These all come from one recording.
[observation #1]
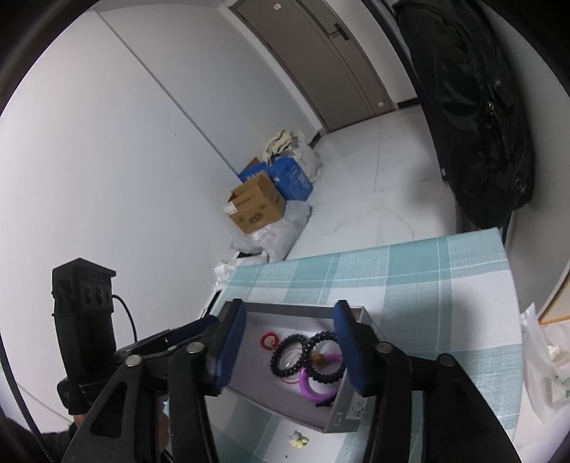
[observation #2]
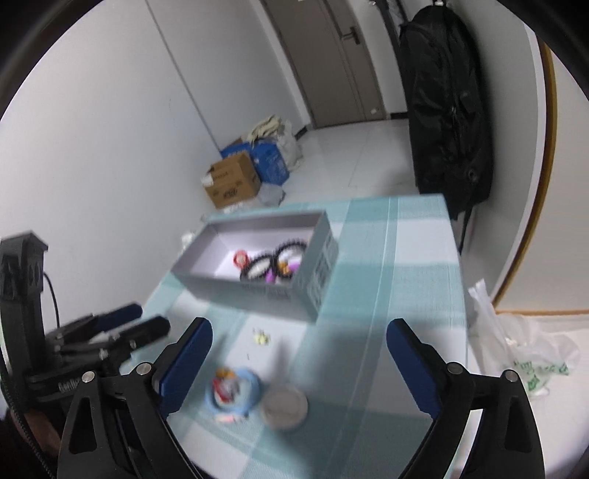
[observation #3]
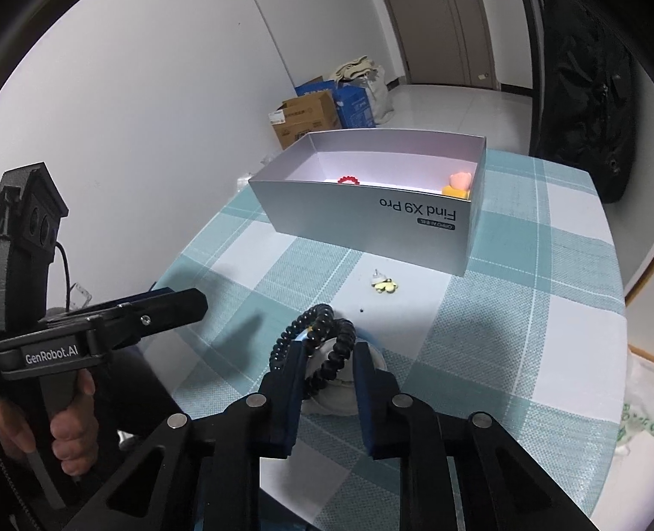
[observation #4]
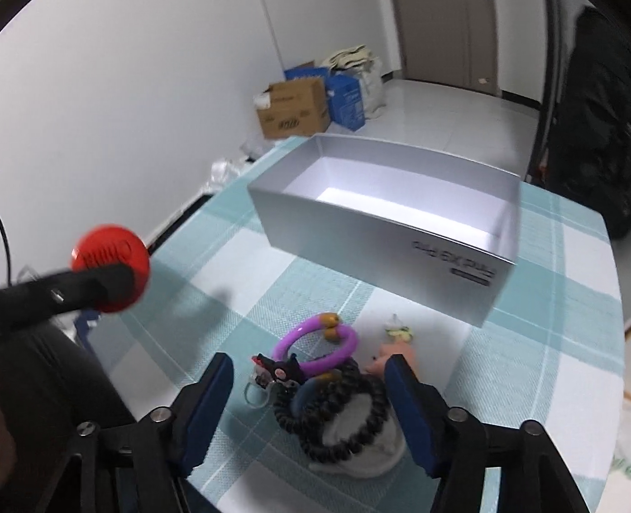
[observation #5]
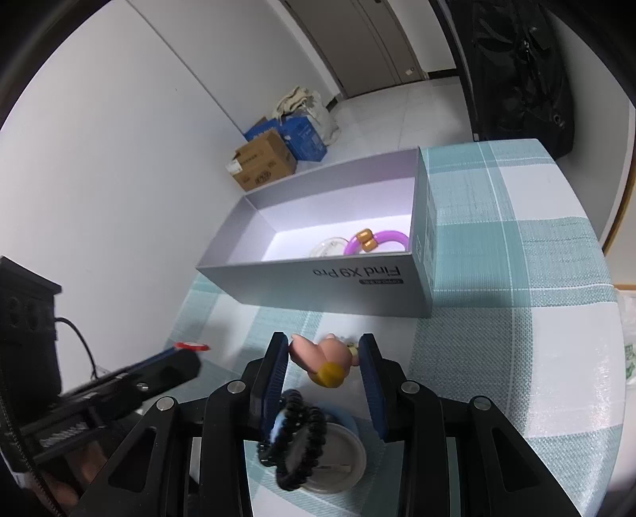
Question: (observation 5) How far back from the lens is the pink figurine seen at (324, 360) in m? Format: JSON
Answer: {"answer_m": 0.112}

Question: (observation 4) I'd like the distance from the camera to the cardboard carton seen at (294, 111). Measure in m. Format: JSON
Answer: {"answer_m": 1.008}

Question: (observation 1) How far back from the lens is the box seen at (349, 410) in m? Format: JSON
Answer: {"answer_m": 0.123}

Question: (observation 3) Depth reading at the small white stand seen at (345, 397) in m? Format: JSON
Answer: {"answer_m": 0.114}

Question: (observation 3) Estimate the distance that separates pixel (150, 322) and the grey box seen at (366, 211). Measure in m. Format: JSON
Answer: {"answer_m": 0.142}

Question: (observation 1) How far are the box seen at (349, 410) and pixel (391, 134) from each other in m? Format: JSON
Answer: {"answer_m": 1.787}

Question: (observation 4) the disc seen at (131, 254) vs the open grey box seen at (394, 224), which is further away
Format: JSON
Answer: {"answer": "open grey box"}

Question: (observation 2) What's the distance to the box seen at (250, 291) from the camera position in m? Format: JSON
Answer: {"answer_m": 0.201}

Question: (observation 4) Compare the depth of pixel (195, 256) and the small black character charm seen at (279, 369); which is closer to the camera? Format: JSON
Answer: {"answer": "small black character charm seen at (279, 369)"}

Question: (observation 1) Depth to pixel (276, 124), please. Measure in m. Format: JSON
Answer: {"answer_m": 1.706}

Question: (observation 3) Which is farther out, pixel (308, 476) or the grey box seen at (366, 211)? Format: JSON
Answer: {"answer": "grey box seen at (366, 211)"}

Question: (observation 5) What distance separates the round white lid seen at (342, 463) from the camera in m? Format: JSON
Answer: {"answer_m": 0.097}

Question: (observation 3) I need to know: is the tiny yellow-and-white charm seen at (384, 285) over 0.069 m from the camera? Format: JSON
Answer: {"answer": true}

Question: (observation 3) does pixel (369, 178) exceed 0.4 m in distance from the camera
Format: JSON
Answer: {"answer": false}

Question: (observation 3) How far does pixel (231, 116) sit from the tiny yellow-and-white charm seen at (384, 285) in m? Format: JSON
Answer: {"answer_m": 1.121}

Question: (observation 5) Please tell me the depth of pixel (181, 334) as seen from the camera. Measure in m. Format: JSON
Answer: {"answer_m": 0.261}

